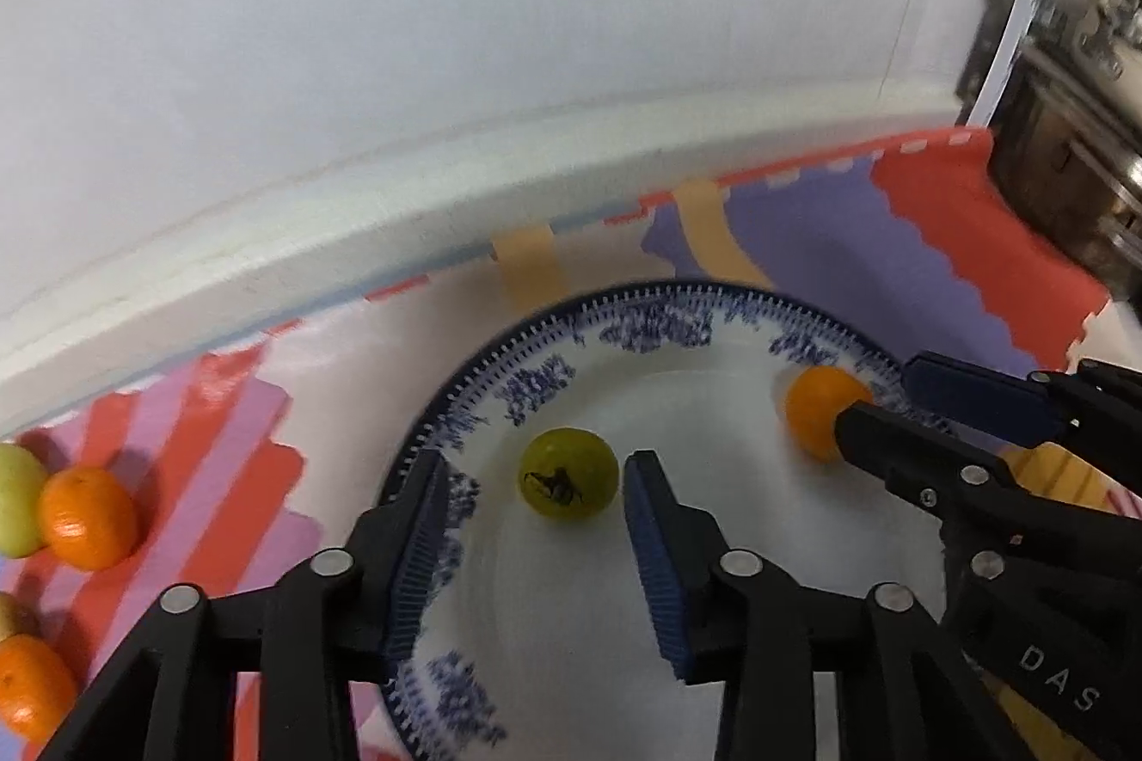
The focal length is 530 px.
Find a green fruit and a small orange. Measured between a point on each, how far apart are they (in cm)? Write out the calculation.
Green fruit: pixel (567, 469), depth ≈ 14.3 cm
Small orange: pixel (821, 392), depth ≈ 16.0 cm
Gap in the image plane ≈ 9.0 cm
Depth gap = 16.0 - 14.3 = 1.7 cm
Distance = sqrt(gap in the image plane^2 + depth gap^2) = sqrt(9.0^2 + 1.7^2) = 9.2 cm
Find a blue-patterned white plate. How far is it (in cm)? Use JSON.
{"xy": [539, 707], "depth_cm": 11.8}
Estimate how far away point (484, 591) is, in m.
0.140
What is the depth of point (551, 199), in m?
0.211
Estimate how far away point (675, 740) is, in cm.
11.2
